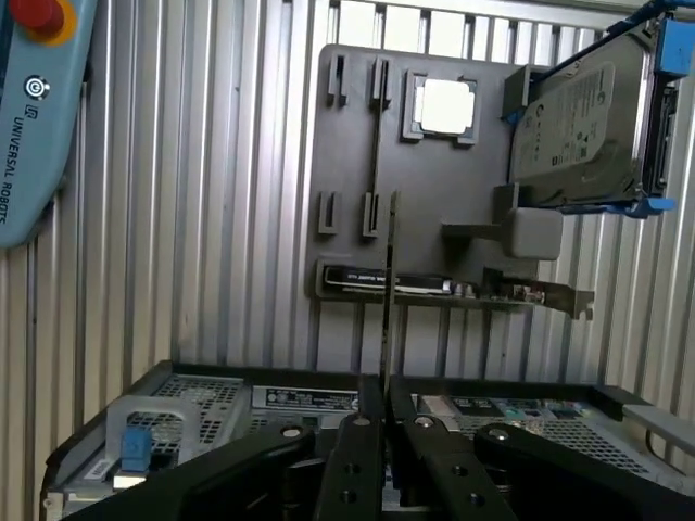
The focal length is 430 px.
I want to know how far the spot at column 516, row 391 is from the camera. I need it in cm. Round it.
38 cm.

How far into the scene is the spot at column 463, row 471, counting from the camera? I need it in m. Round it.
0.08 m.

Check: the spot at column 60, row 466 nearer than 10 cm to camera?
Nope.

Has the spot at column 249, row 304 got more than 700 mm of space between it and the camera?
Nope.

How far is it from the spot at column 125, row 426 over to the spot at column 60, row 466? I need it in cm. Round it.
3 cm.

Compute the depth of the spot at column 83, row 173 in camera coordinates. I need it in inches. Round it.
14 in.

